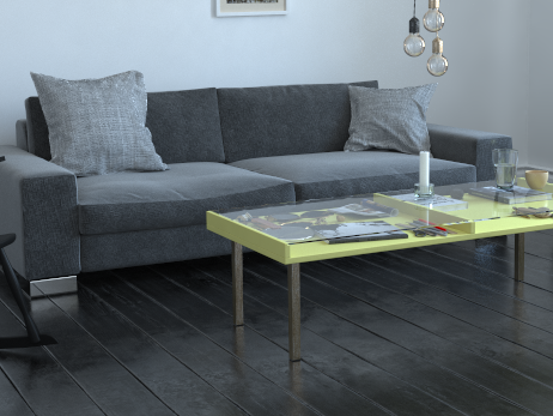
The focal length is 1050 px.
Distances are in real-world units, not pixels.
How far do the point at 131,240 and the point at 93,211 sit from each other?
214 mm

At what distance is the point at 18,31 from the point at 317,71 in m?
1.68

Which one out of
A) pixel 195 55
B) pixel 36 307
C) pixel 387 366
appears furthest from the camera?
pixel 195 55

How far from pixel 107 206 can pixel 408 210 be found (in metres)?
6.92

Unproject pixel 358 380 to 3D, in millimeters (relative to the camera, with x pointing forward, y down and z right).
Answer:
(3177, 511, 243)

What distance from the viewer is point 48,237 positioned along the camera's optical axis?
13.4 ft

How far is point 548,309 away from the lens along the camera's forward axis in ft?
12.8

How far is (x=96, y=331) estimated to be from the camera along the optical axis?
369 centimetres

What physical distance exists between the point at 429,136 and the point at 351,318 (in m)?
1.72

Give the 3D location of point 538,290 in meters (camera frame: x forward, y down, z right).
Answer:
(4.15, 0.32, 1.01)

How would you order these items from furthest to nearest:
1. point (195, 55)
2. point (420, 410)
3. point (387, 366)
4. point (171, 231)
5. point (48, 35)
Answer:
point (195, 55) → point (48, 35) → point (171, 231) → point (387, 366) → point (420, 410)

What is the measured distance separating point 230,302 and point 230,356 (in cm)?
61

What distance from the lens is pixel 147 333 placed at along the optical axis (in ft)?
12.0

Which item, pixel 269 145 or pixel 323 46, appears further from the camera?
pixel 323 46

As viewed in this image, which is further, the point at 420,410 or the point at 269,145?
the point at 269,145

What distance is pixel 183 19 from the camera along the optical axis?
5.41 m

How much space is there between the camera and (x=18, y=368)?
332 centimetres

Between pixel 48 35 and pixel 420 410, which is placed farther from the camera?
pixel 48 35

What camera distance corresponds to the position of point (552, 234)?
5.14 meters

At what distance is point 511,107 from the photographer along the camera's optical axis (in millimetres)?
6477

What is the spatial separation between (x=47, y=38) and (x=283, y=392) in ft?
8.81

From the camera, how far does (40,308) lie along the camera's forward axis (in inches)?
156

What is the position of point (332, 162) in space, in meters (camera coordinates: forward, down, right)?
(4.85, -0.21, 0.26)
